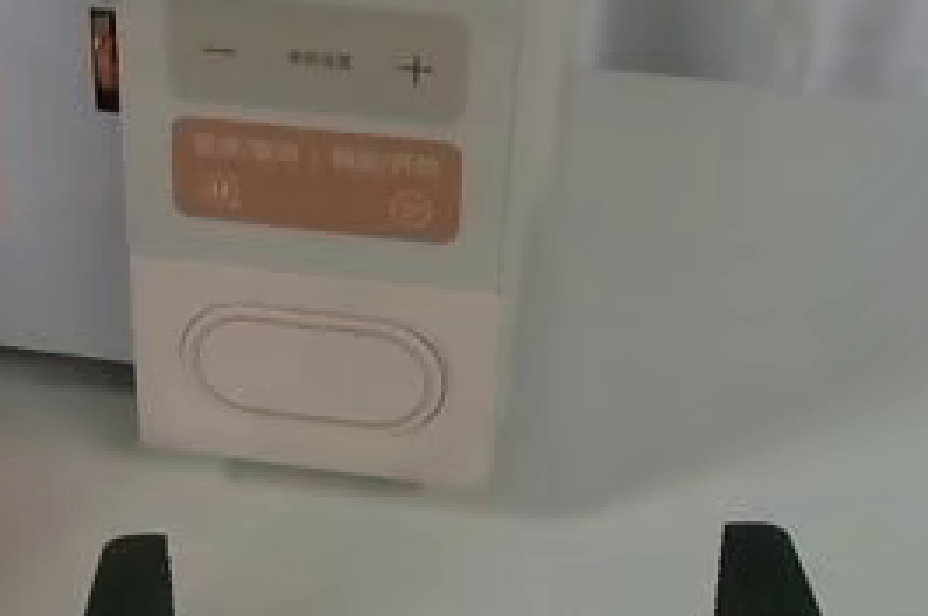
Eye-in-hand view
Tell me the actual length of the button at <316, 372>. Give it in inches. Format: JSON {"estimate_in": 2.2}
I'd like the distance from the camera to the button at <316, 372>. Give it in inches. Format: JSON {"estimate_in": 11.7}
